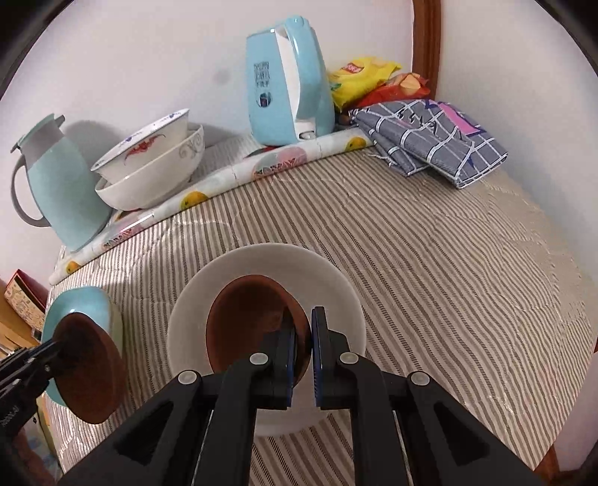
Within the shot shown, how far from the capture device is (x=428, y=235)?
0.224 meters

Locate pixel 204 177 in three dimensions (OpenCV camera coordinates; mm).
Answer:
(-142, -111, 294)

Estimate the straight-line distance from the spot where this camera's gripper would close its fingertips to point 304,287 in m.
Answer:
0.032

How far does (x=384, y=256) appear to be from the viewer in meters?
0.213

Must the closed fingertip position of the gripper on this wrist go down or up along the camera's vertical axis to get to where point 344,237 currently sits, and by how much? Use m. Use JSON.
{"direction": "up", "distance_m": 0.053}

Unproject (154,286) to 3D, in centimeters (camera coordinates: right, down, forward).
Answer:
(-16.3, 3.4, 21.2)

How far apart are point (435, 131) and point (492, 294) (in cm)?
27.0

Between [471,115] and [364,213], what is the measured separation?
488mm

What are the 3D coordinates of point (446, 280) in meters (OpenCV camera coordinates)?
(0.138, 0.025, 0.191)

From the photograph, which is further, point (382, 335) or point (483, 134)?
point (483, 134)

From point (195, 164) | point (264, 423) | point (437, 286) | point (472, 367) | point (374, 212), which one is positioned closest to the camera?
point (264, 423)

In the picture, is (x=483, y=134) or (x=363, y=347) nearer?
(x=363, y=347)

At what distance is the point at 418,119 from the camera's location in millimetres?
292

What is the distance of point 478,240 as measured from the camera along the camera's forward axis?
0.213 m

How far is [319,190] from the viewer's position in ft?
0.905

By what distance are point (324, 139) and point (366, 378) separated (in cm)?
30.8

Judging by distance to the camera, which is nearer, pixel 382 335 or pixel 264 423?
pixel 264 423

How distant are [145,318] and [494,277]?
372mm

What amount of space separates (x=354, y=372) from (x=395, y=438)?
30 mm

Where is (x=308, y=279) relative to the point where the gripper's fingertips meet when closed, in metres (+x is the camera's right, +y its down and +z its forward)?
(0.002, -0.020, 0.025)

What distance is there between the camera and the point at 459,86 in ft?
1.188

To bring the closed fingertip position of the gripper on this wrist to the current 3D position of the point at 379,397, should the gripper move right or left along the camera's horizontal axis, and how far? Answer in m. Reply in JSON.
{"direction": "right", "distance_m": 0.022}

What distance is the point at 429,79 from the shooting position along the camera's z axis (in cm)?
42.2

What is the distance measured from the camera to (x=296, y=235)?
0.776ft

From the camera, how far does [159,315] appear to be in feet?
0.631

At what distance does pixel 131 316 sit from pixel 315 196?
10.00 inches

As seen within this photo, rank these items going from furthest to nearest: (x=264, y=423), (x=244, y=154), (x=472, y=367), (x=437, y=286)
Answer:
(x=244, y=154) > (x=437, y=286) > (x=472, y=367) > (x=264, y=423)
